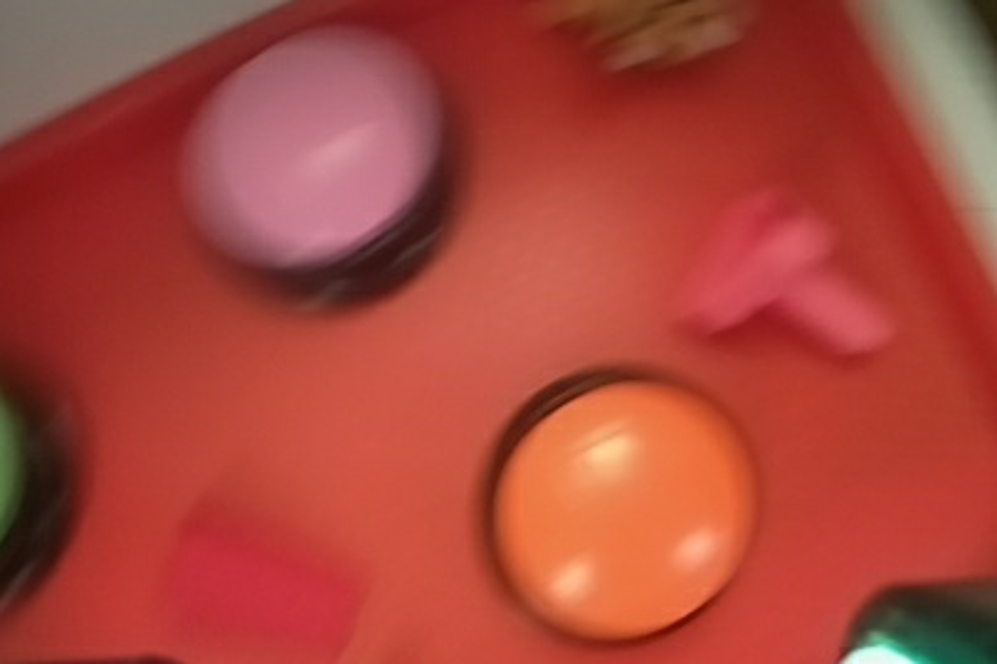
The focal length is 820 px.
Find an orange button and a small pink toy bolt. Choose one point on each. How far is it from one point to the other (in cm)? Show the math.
Orange button: at (623, 497), depth ≈ 24.0 cm
Small pink toy bolt: at (766, 260), depth ≈ 24.8 cm
Offset across the image ≈ 8.4 cm
Depth offset = 24.8 - 24.0 = 0.8 cm
Distance = √(offset across the image² + depth offset²) = √(8.4² + 0.8²) = 8.4 cm
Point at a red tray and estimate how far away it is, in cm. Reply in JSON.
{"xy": [919, 460], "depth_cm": 27.6}
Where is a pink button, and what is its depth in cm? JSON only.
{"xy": [317, 144], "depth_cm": 25.5}
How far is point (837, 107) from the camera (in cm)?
28.6
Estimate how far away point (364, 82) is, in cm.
25.8
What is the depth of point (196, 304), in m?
0.277
